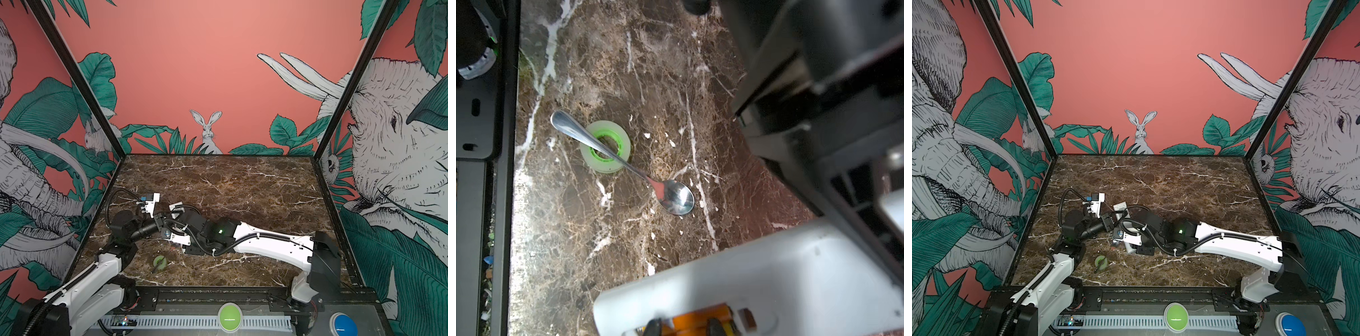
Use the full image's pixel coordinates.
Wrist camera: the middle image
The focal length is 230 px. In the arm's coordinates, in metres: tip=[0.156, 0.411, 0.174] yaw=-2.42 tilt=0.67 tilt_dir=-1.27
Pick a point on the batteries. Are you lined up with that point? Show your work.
Batteries: pixel (692, 323)
Where the gripper would land if it went straight down: (676, 328)
Gap right in the picture ≈ 0.006 m
Gap up in the picture ≈ 0.001 m
Picture right, in the arm's axes = (cos(yaw), sin(yaw)) = (cos(-2.42), sin(-2.42)) = (-0.751, -0.661)
Picture up, in the arm's axes = (-sin(yaw), cos(yaw)) = (0.661, -0.751)
Move = gap right × picture right + gap up × picture up = 0.006 × (-0.751, -0.661) + 0.001 × (0.661, -0.751) = (-0.004, -0.005) m
Target = tip + move = (0.156, 0.411) + (-0.004, -0.005) = (0.152, 0.406) m
Distance to move = √((-0.004)² + (-0.005)²) = 0.006 m
Lined up (within 0.02 m)? 0.006 < 0.02, so yes
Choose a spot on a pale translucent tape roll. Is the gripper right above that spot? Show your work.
Pale translucent tape roll: pixel (625, 142)
Where the gripper would land if it went straight down: (676, 328)
Gap right in the picture ≈ -0.013 m
Gap up in the picture ≈ 0.130 m
Picture right, in the arm's axes = (cos(yaw), sin(yaw)) = (cos(-2.42), sin(-2.42)) = (-0.751, -0.661)
Picture up, in the arm's axes = (-sin(yaw), cos(yaw)) = (0.661, -0.751)
Move = gap right × picture right + gap up × picture up = -0.013 × (-0.751, -0.661) + 0.130 × (0.661, -0.751) = (0.096, -0.089) m
Target = tip + move = (0.156, 0.411) + (0.096, -0.089) = (0.252, 0.322) m
Distance to move = √(0.096² + (-0.089)²) = 0.131 m
Lined up (within 0.02 m)? 0.131 ≥ 0.02, so no
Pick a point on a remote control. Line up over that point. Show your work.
Remote control: pixel (781, 273)
Where the gripper would land if it went straight down: (676, 328)
Gap right in the picture ≈ 0.034 m
Gap up in the picture ≈ 0.023 m
Picture right, in the arm's axes = (cos(yaw), sin(yaw)) = (cos(-2.42), sin(-2.42)) = (-0.751, -0.661)
Picture up, in the arm's axes = (-sin(yaw), cos(yaw)) = (0.661, -0.751)
Move = gap right × picture right + gap up × picture up = 0.034 × (-0.751, -0.661) + 0.023 × (0.661, -0.751) = (-0.010, -0.040) m
Target = tip + move = (0.156, 0.411) + (-0.010, -0.040) = (0.146, 0.371) m
Distance to move = √((-0.010)² + (-0.040)²) = 0.041 m
Lined up before moving (within 0.02 m)? 0.041 ≥ 0.02, so no
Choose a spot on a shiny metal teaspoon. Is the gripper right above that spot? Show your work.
Shiny metal teaspoon: pixel (677, 199)
Where the gripper would land if it went straight down: (676, 328)
Gap right in the picture ≈ 0.042 m
Gap up in the picture ≈ 0.074 m
Picture right, in the arm's axes = (cos(yaw), sin(yaw)) = (cos(-2.42), sin(-2.42)) = (-0.751, -0.661)
Picture up, in the arm's axes = (-sin(yaw), cos(yaw)) = (0.661, -0.751)
Move = gap right × picture right + gap up × picture up = 0.042 × (-0.751, -0.661) + 0.074 × (0.661, -0.751) = (0.017, -0.083) m
Target = tip + move = (0.156, 0.411) + (0.017, -0.083) = (0.173, 0.328) m
Distance to move = √(0.017² + (-0.083)²) = 0.085 m
Lined up (within 0.02 m)? 0.085 ≥ 0.02, so no
